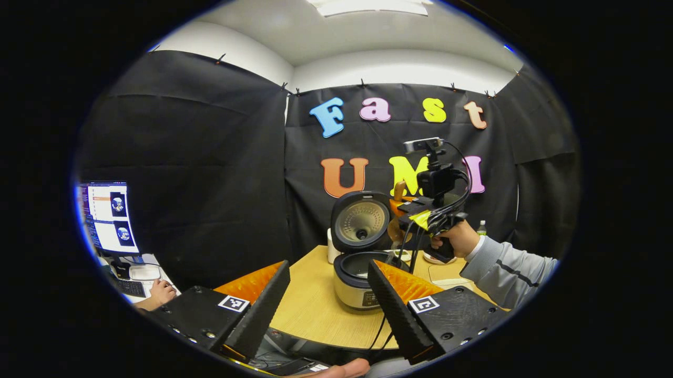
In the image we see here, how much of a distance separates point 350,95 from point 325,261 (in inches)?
51.48

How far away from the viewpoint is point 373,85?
105.7cm

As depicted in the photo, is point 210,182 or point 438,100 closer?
point 210,182

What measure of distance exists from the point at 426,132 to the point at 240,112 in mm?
1254

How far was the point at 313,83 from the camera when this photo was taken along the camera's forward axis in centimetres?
166.8

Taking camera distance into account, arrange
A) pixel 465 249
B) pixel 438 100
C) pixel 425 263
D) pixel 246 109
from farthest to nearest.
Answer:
pixel 438 100
pixel 246 109
pixel 425 263
pixel 465 249

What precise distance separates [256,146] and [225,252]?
0.749 m

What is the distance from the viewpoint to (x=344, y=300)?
1.248 feet

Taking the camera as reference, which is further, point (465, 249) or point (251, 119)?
point (251, 119)

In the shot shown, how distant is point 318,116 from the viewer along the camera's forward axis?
45.43 inches

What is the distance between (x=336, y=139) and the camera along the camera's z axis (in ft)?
3.788

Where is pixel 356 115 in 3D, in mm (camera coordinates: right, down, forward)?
(157, -639, 1113)

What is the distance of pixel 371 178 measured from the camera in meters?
1.114

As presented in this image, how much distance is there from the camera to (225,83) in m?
0.630

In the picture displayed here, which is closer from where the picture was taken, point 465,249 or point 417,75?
point 465,249

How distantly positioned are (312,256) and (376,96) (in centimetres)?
131.5

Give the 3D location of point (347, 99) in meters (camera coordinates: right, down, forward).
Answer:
(0.096, -0.811, 1.117)

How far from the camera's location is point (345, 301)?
0.375 meters

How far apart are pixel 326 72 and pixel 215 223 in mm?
2212

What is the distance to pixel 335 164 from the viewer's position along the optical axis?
1.146 metres

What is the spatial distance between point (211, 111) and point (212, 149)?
0.846 feet

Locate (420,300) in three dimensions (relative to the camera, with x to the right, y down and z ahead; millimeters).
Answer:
(50, 71, 67)

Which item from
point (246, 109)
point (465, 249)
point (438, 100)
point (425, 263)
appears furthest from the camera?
point (438, 100)
